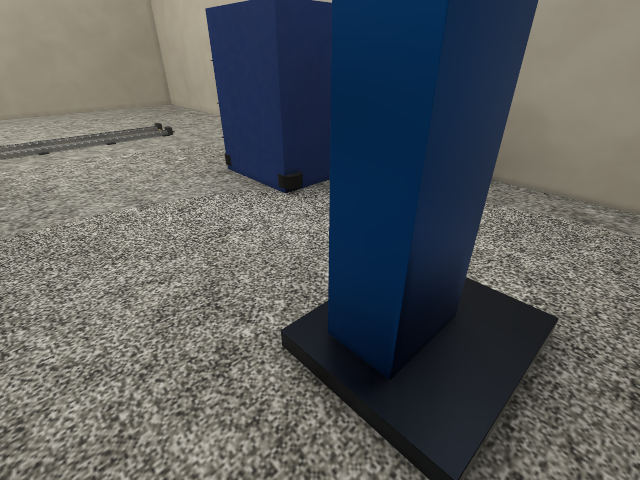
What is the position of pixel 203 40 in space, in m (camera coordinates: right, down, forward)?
(-1.184, -2.027, 3.366)

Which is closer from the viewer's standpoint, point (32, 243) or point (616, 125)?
point (32, 243)

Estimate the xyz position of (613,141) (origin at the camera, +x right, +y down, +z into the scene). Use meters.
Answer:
(1.209, -0.406, 1.365)

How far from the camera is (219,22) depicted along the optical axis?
152.6cm

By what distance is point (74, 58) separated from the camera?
363.5cm

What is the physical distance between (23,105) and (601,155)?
4.912m

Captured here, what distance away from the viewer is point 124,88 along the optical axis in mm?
4045

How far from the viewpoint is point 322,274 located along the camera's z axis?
3.343 feet

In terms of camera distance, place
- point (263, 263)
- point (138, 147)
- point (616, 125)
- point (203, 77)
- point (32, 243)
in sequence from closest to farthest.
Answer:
point (263, 263)
point (32, 243)
point (616, 125)
point (138, 147)
point (203, 77)

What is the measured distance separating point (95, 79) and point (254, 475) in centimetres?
468.8

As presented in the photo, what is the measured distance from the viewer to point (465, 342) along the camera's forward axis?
0.713 meters

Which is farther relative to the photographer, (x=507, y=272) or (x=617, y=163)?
(x=617, y=163)

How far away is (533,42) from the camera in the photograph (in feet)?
4.744

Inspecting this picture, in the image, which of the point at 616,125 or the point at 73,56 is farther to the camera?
the point at 73,56

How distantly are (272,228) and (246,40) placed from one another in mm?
838

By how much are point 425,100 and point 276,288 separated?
0.690 m

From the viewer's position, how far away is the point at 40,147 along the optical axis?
88.53 inches

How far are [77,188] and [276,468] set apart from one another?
1737 mm

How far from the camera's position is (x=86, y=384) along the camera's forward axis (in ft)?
2.235

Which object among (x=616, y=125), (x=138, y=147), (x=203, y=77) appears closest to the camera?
(x=616, y=125)

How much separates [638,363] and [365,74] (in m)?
0.852

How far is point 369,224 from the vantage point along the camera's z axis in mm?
530

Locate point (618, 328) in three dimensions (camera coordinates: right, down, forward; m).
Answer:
(0.736, 0.218, 0.817)
